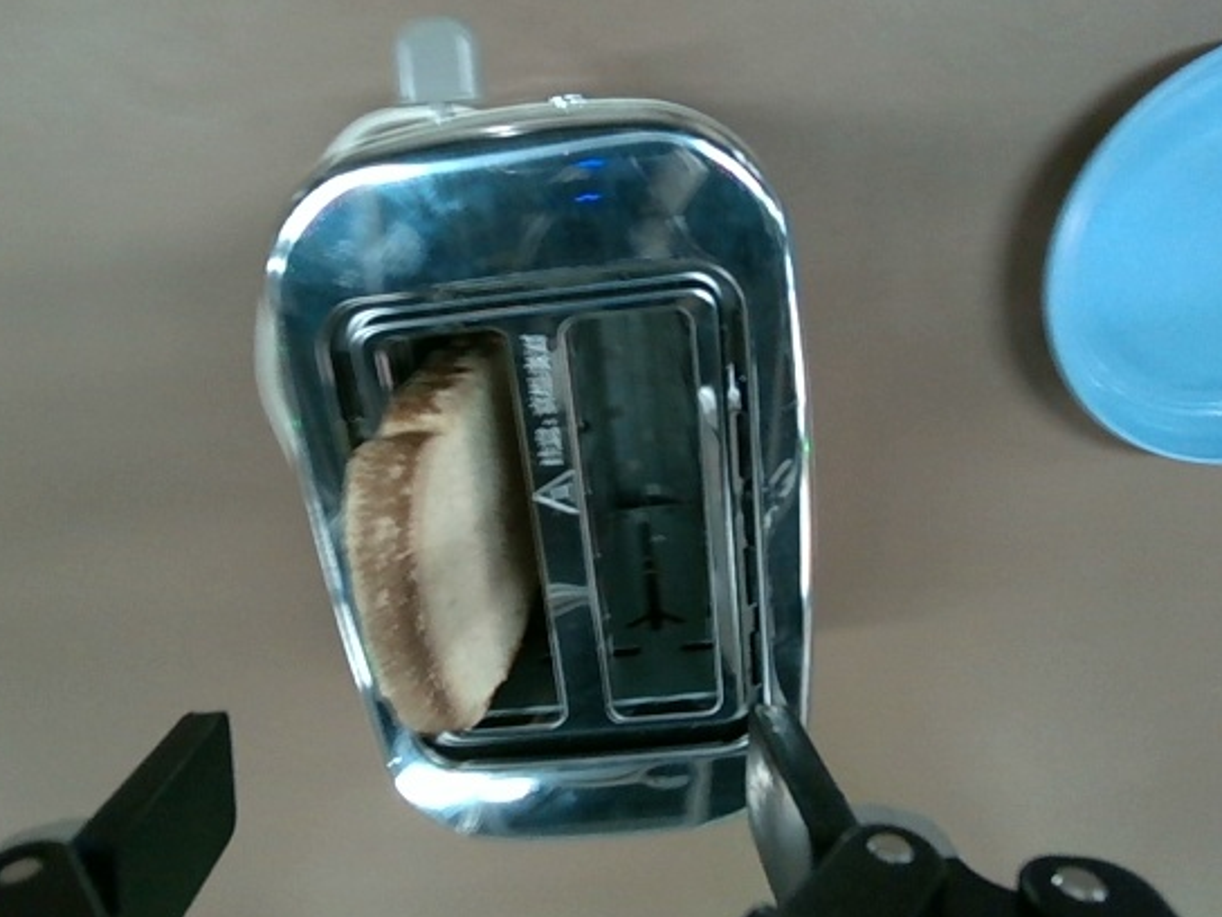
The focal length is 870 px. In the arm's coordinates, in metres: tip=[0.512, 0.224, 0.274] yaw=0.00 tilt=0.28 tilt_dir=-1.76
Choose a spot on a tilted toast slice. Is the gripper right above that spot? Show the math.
Tilted toast slice: at (443, 545)
Spot straight below the gripper: (533, 479)
Error right in the picture ≈ -0.024 m
Error up in the picture ≈ -0.007 m
Picture right, in the arm's axes = (cos(yaw), sin(yaw)) = (cos(0.00), sin(0.00)) = (1.000, 0.000)
Picture up, in the arm's axes = (-sin(yaw), cos(yaw)) = (0.000, 1.000)
Move = error right × picture right + error up × picture up = -0.024 × (1.000, 0.000) + (-0.007) × (0.000, 1.000) = (-0.024, -0.007) m
Goal = tip + move = (0.512, 0.224) + (-0.024, -0.007) = (0.488, 0.217) m
Distance to move = √((-0.024)² + (-0.007)²) = 0.025 m
Lined up (within 0.02 m)? 0.025 ≥ 0.02, so no
